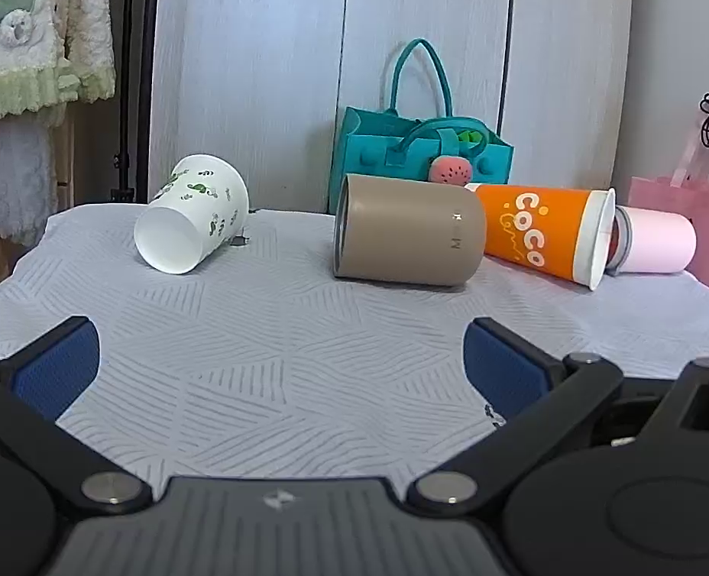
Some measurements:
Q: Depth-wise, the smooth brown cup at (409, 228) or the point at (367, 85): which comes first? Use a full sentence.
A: Comparing the smooth brown cup at (409, 228) with the point at (367, 85), the nearer to the camera is the smooth brown cup at (409, 228).
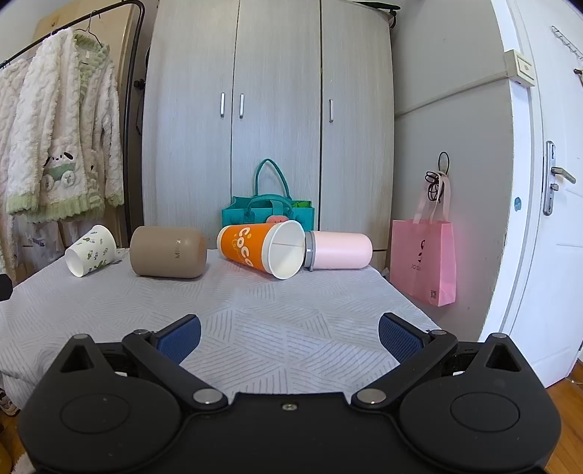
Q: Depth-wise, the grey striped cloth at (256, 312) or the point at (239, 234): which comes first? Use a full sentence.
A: Comparing the grey striped cloth at (256, 312) with the point at (239, 234), the nearer to the camera is the grey striped cloth at (256, 312).
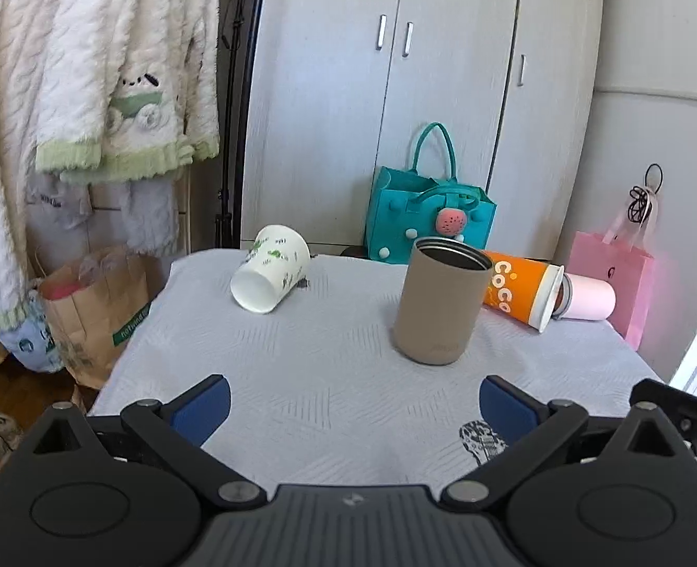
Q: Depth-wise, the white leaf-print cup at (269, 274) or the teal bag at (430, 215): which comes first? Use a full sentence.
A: Comparing the white leaf-print cup at (269, 274) with the teal bag at (430, 215), the nearer to the camera is the white leaf-print cup.
